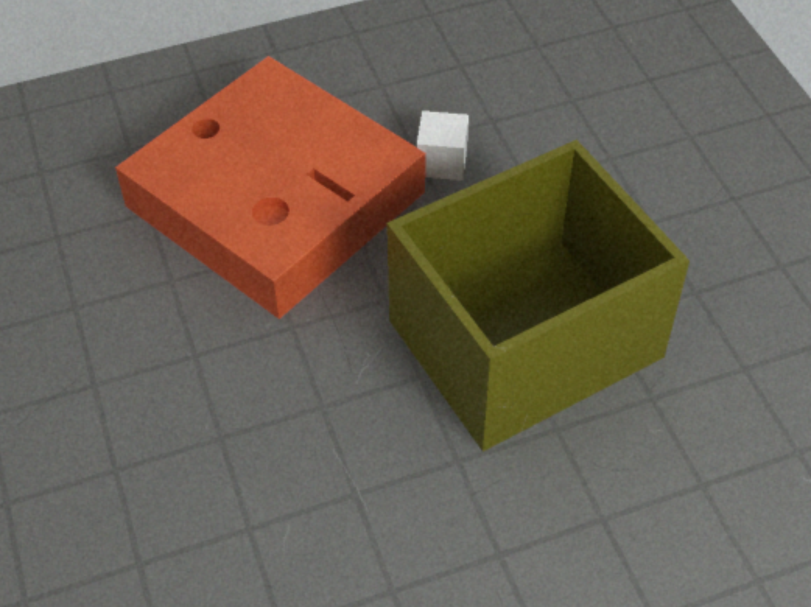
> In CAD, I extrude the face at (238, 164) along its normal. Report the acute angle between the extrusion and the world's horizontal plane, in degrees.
90°
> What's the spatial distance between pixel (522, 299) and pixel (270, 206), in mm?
150 millimetres
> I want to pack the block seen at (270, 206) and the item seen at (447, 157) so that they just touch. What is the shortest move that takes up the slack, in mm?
6 millimetres
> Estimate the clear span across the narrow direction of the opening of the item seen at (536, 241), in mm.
85 millimetres
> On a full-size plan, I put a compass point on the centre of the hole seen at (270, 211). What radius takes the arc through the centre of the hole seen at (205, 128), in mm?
77 millimetres
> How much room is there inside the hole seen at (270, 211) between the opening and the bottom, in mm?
7 millimetres
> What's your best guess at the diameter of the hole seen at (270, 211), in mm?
21 millimetres
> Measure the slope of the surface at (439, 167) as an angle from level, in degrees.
90°
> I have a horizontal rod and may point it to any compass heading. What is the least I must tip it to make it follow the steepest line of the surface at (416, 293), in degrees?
90°
